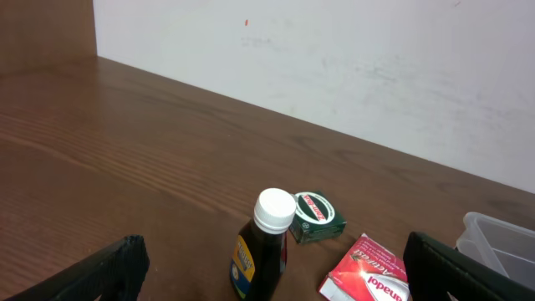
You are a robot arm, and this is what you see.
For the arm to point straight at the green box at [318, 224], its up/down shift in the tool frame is 142 mm down.
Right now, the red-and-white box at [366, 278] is 204 mm from the gripper tips.
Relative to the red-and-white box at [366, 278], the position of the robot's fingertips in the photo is higher.
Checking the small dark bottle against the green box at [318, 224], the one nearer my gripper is the small dark bottle.
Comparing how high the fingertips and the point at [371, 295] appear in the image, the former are higher.
